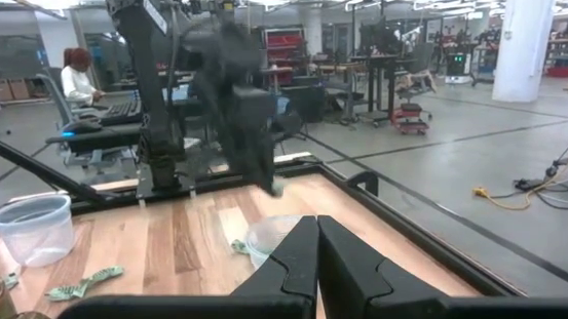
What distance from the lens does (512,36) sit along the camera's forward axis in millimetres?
4476

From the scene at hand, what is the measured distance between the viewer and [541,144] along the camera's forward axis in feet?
11.91

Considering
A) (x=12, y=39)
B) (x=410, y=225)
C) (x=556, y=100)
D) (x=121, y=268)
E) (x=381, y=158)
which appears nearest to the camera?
(x=121, y=268)

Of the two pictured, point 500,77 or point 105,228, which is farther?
point 500,77

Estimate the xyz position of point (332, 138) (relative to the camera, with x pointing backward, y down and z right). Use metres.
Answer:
(-4.273, -0.259, 0.614)

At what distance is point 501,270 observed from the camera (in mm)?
1757

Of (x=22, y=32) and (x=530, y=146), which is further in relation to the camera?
(x=22, y=32)

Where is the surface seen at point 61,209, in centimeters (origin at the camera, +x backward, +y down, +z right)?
(-51.2, 7.8, -34.6)

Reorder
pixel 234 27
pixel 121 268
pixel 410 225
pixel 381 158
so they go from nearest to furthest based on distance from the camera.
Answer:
1. pixel 234 27
2. pixel 121 268
3. pixel 410 225
4. pixel 381 158

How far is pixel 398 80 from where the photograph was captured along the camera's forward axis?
192.86 inches

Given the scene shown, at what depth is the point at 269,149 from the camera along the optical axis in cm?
47.7

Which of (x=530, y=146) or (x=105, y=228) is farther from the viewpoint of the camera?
(x=530, y=146)

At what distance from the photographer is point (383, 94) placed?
4.92 meters

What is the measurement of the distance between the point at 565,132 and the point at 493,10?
88.93 inches

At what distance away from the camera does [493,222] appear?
222.8 centimetres

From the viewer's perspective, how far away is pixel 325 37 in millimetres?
5033

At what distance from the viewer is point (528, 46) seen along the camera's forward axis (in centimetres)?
443.1

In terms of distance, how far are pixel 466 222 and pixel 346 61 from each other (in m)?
3.36

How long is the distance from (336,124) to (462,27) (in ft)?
8.25

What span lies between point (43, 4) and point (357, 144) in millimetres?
4456

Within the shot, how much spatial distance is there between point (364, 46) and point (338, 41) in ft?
1.37

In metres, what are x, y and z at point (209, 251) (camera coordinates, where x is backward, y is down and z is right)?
(-0.529, 0.148, -0.120)

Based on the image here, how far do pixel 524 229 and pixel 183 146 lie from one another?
230.6 centimetres
